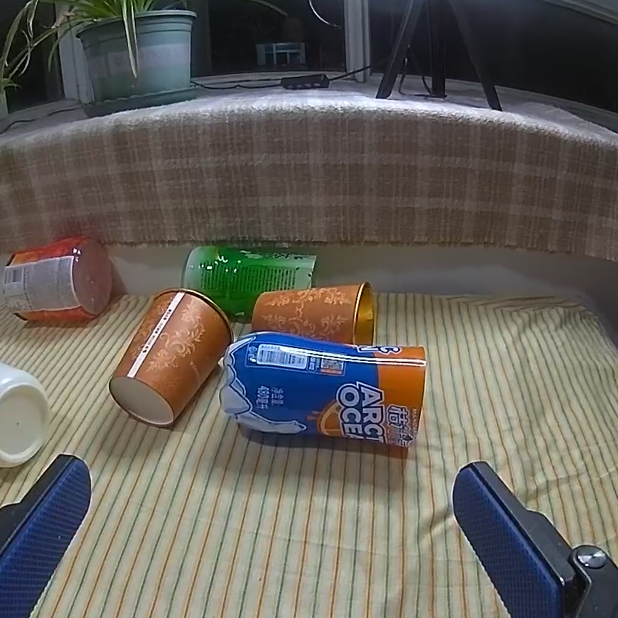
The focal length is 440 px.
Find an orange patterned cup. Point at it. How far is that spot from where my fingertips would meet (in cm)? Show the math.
Where the fingertips would meet: at (272, 452), depth ≈ 12.9 cm
Orange patterned cup: at (171, 367), depth ≈ 28.1 cm
Ahead = object depth − fingertip depth = 28.1 − 12.9 = 15.2 cm
Right of the fingertips ≈ -6.5 cm
Down from the fingertips ≈ -1.3 cm
Total distance = √(ahead² + right² + down²) = √(15.2² + (-6.5)² + (-1.3)²) = 16.6 cm
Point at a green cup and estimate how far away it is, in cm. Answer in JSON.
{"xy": [248, 278], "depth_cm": 37.6}
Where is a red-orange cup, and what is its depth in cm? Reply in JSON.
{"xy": [55, 282], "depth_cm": 37.9}
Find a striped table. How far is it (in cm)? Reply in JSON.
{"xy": [265, 584], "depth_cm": 20.1}
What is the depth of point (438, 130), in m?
0.332
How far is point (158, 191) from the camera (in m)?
0.392
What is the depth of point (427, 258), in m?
0.401
